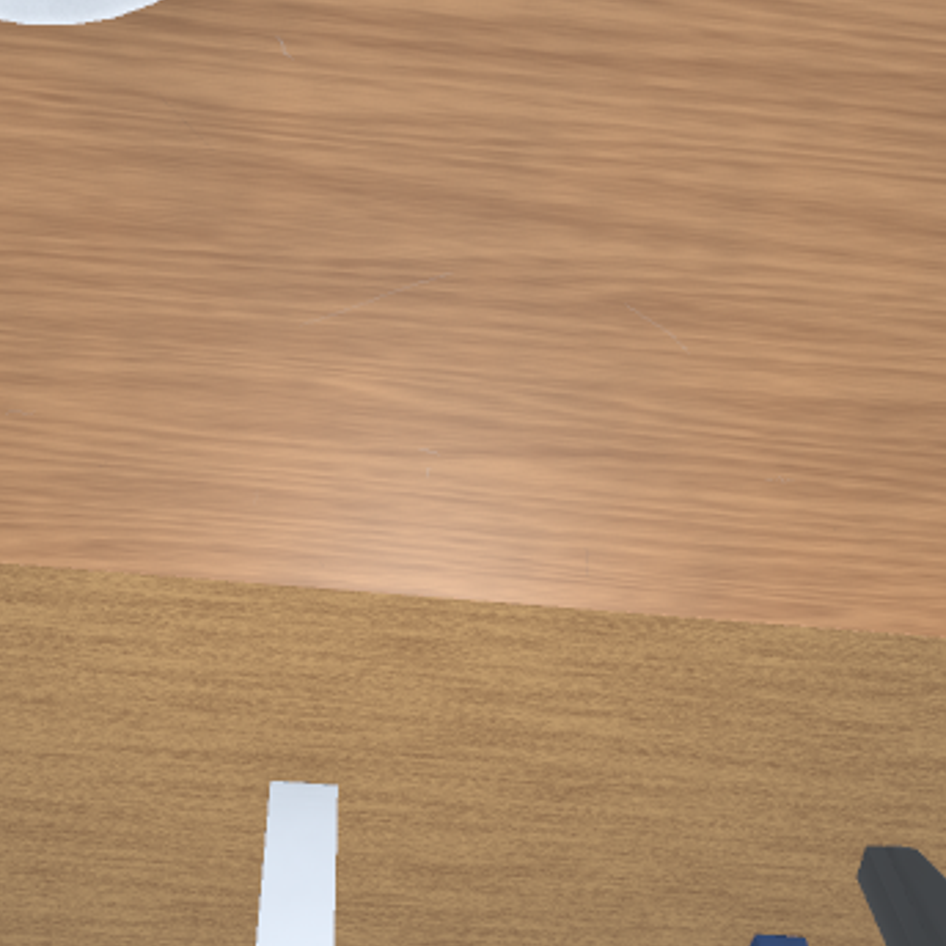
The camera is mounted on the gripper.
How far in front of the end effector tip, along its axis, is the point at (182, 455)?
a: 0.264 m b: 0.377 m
a
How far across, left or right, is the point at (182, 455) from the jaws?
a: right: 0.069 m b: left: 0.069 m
b
